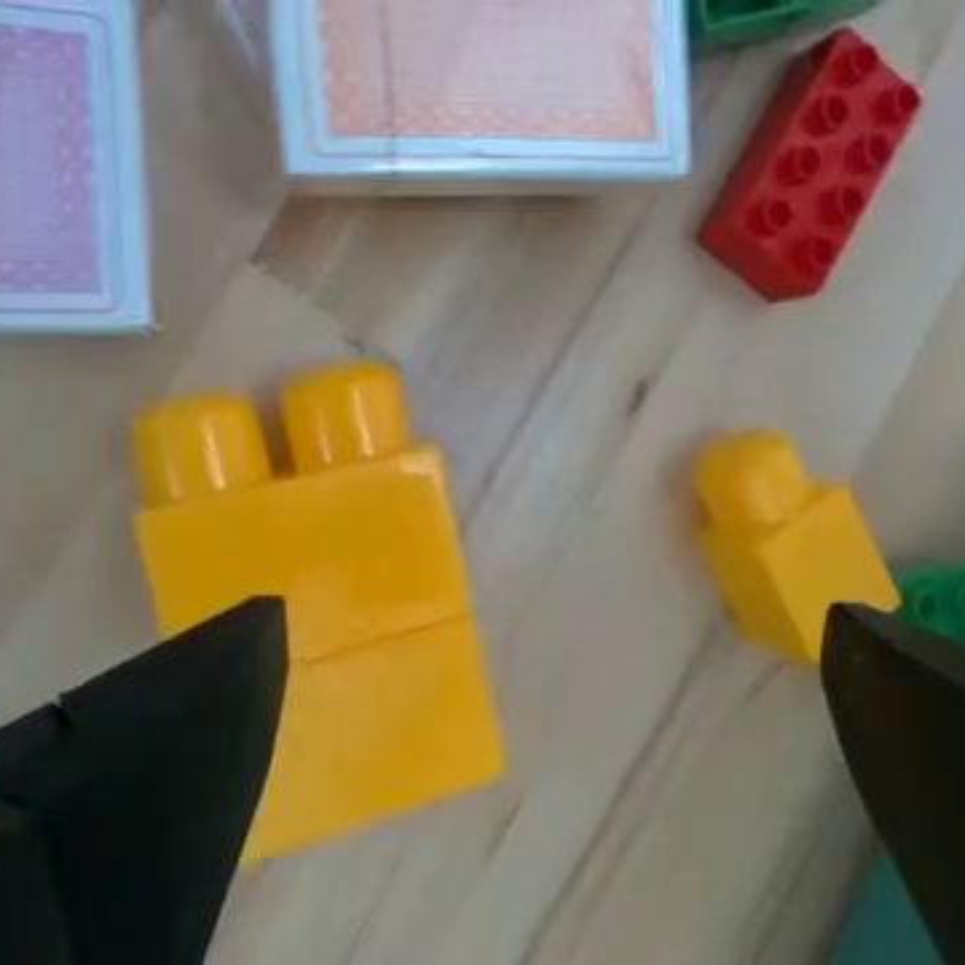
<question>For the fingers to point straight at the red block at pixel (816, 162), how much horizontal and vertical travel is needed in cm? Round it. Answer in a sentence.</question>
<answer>Shift 8 centimeters to the right and 6 centimeters up.</answer>
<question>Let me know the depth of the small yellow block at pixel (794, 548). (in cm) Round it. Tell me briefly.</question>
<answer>22 centimeters or so.</answer>
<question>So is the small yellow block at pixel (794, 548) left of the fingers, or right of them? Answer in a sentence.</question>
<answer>Pretty sure it's right.</answer>
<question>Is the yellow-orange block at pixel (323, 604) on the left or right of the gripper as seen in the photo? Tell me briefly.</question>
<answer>Left, as far as I can tell.</answer>
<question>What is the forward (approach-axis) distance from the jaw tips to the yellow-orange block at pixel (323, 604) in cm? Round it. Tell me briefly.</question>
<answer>6 centimeters in the pointing direction.</answer>
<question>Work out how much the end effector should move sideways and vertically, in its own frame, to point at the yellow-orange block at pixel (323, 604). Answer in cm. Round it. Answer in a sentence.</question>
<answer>Aligning the claw with the yellow-orange block at pixel (323, 604) in the end effector's frame takes 4 centimeters to the left and 3 centimeters down.</answer>
